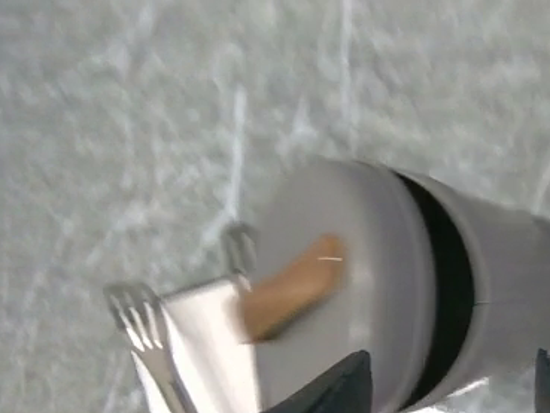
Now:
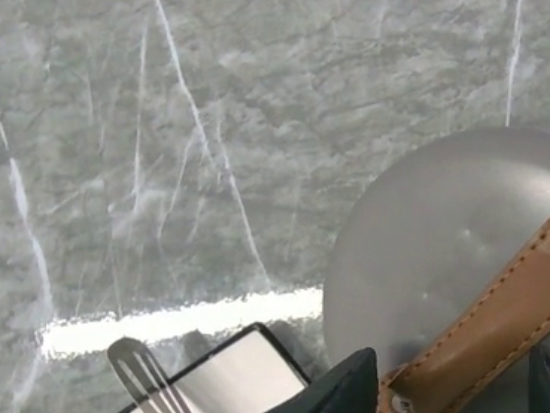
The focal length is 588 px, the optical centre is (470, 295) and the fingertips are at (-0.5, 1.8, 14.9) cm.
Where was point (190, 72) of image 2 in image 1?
[351, 44]
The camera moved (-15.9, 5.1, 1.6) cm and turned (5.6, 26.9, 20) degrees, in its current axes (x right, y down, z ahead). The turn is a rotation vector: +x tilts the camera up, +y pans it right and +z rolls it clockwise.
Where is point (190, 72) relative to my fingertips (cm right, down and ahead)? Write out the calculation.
In image 1: (351, 44)
Lens distortion: small
With the camera's turn undone = (351, 44) rotated by (-5.6, -26.9, -20) degrees = (-77, 173)
Parallax in x = -77 - 190 = -267 px
Pixels from centre = -77 - 470 = -547 px
Depth = (focal length * move right - pixels from centre * move ahead) / parallax = (588 * (-15.9) - (-547) * 1.6) / (-267) = (-9349.2 - (-875.2)) / (-267) = -8474 / (-267) = 31.7 cm
Right of the camera ≈ -15.3 cm
Down from the camera ≈ -12.2 cm
Offset = (right, down, depth) - fingertips = (-15.3, -12.2, 31.7) - (-0.5, 1.8, 14.9) = (-14.8, -14.0, 16.8) cm
Would the fingertips close on that exact spot? no
